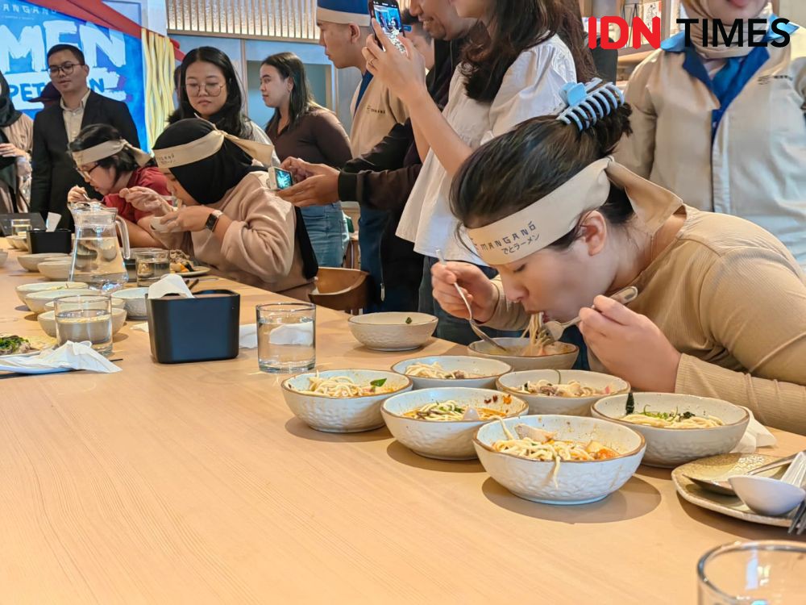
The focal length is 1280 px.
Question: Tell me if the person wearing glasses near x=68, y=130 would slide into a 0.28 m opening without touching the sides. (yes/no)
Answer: no

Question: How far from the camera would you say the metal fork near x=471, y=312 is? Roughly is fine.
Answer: ~1.9 m

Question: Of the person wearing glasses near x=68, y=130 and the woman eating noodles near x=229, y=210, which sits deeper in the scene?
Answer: the person wearing glasses

